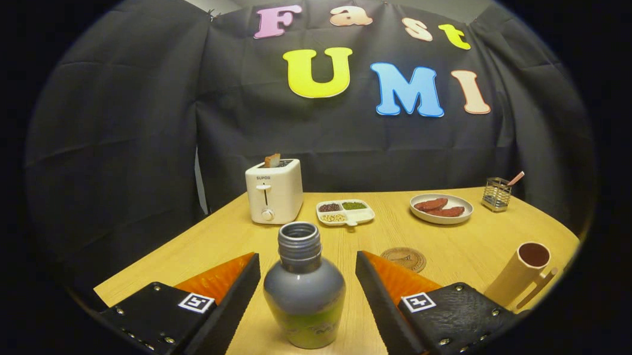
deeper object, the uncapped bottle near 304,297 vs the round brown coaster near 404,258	round brown coaster
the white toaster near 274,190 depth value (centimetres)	45.3
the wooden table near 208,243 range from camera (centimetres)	37.5
